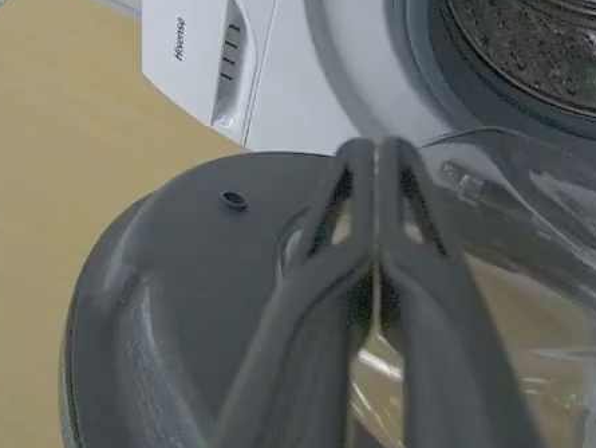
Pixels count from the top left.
For this image, determine the depth of point 383,54.

Its depth is about 523 mm.

What's the as-the-crow-flies distance from point 344,70 to point 433,55?

About 84 mm.

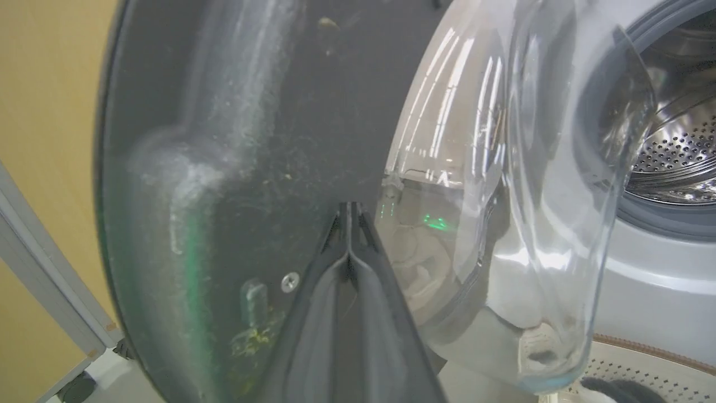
For this image, determine the depth of point 656,205.

Its depth is about 384 mm.

What's the as-the-crow-flies distance from point 654,276 to point 648,227?

About 84 mm.

